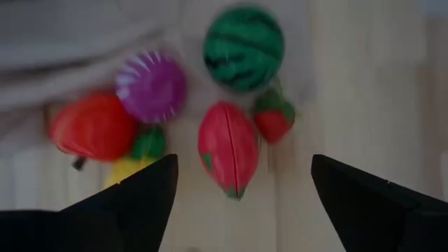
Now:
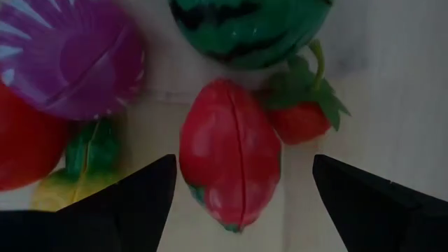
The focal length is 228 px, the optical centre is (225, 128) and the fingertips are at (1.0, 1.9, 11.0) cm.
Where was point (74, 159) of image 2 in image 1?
[139, 148]
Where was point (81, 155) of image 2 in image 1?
[143, 145]
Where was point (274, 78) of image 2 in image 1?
[259, 99]
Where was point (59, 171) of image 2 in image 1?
[129, 155]
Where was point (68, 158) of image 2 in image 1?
[136, 147]
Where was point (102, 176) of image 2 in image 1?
[154, 158]
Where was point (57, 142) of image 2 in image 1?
[130, 137]
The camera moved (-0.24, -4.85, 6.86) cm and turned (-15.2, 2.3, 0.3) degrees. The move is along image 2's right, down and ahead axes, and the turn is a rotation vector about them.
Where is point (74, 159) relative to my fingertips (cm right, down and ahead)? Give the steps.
Match in image 1: (139, 148)
Lens distortion: small
Without the rotation = (139, 148) rotated by (15.2, -2.3, -0.3) degrees = (127, 87)
Parallax in y = 87 - 159 = -72 px
Pixels from centre = 87 - 128 = -41 px
Depth = (focal length * move down - pixels from centre * move ahead) / parallax = (228 * (-4.85) - (-41) * 6.86) / (-72) = (-1105.8 - (-281.26)) / (-72) = -824.54 / (-72) = 11.5 cm
Right of the camera = (x - centre x) * depth / focal length = (74 - 225) * 11.5 / 228 = -7.6 cm
Down from the camera = (y - centre y) * depth / focal length = (159 - 128) * 11.5 / 228 = 1.6 cm
Offset = (right, down, depth) - fingertips = (-7.6, 1.6, 11.5) - (1.0, 1.9, 11.0) = (-8.6, -0.3, 0.5) cm
Between the fingers? no
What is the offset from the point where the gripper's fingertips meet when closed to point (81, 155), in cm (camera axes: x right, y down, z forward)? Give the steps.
Match in image 1: (143, 145)
Lens distortion: small
Without the rotation = (143, 145) rotated by (15.2, -2.3, -0.3) degrees = (131, 84)
Parallax in y = 84 - 155 = -71 px
Pixels from centre = 84 - 128 = -44 px
Depth = (focal length * move down - pixels from centre * move ahead) / parallax = (228 * (-4.85) - (-44) * 6.86) / (-71) = (-1105.8 - (-301.84)) / (-71) = -803.96 / (-71) = 11.3 cm
Right of the camera = (x - centre x) * depth / focal length = (81 - 225) * 11.3 / 228 = -7.1 cm
Down from the camera = (y - centre y) * depth / focal length = (155 - 128) * 11.3 / 228 = 1.3 cm
Offset = (right, down, depth) - fingertips = (-7.1, 1.3, 11.3) - (1.0, 1.9, 11.0) = (-8.1, -0.6, 0.3) cm
Between the fingers? no
